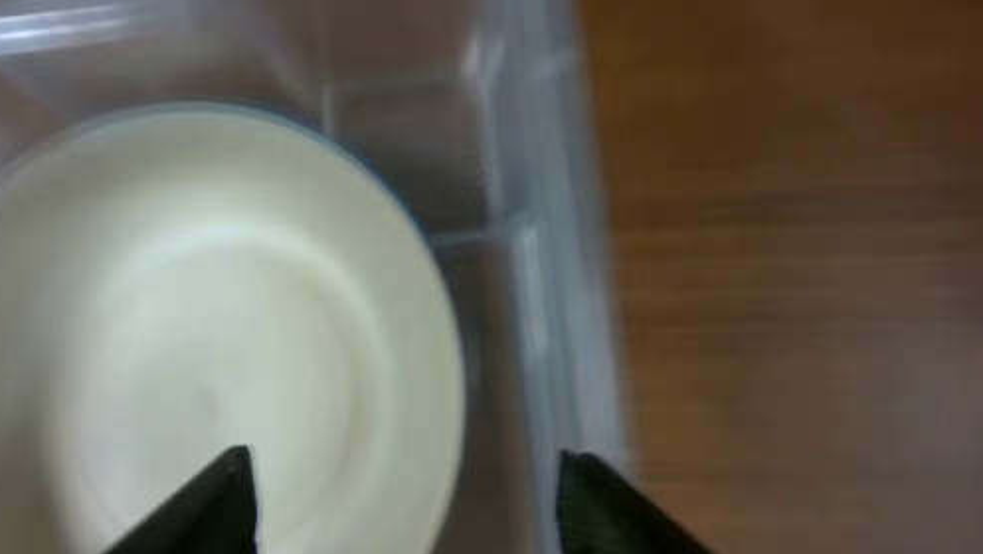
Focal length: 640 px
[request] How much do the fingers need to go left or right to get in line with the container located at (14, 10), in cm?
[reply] 19.9 left
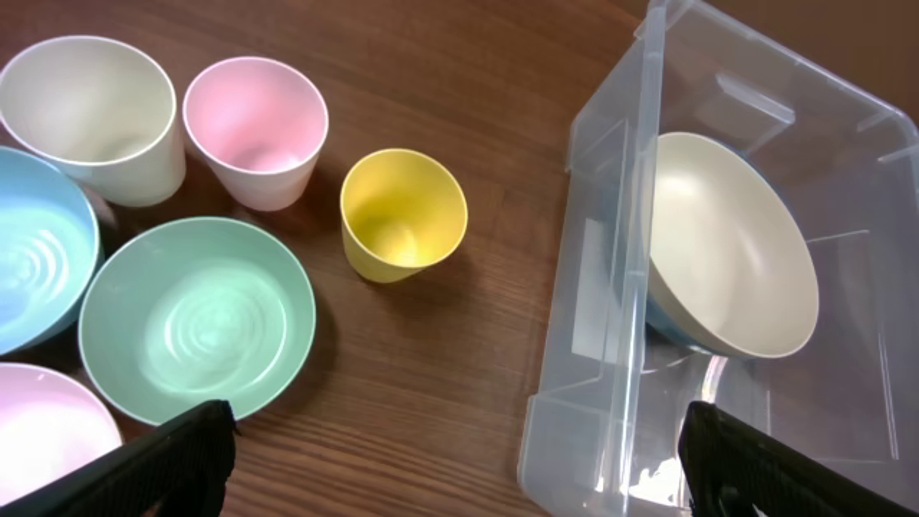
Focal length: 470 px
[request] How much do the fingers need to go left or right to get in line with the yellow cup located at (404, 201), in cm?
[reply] 4.0 left
